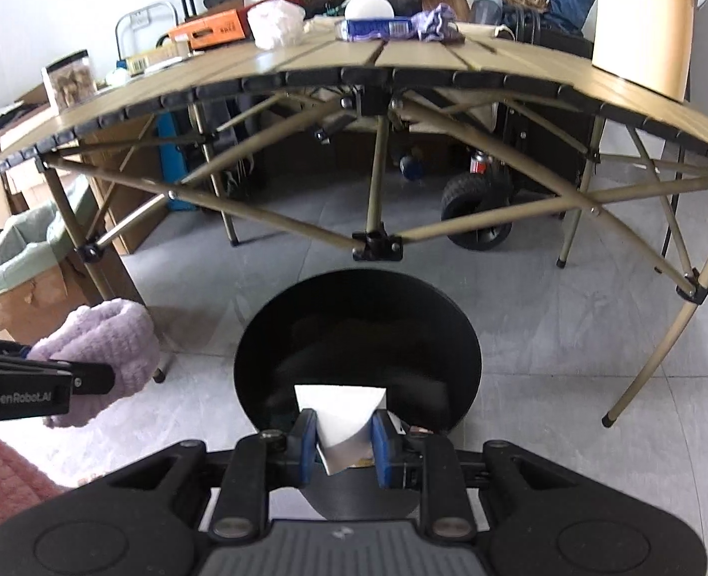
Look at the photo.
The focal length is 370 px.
Question: Estimate the camera's range to the point at (113, 286). Roughly is fine.
Answer: 24 inches

Question: Which is further into the scene, the point at (205, 239) or the point at (571, 53)?
Answer: the point at (205, 239)

Question: Let me know the depth of the point at (198, 308). Roughly is fine.
Answer: 31 inches

Question: In the actual world, the point at (653, 385) is how far from the point at (299, 207)? Roughly is fine.
Answer: 40 inches

Question: Depth of the point at (299, 207) from the viewer? Roughly is fine.
Answer: 42 inches

Question: How long would a straight line from the point at (571, 53) to the point at (198, 308) be? Roughly is fine.
Answer: 42 inches

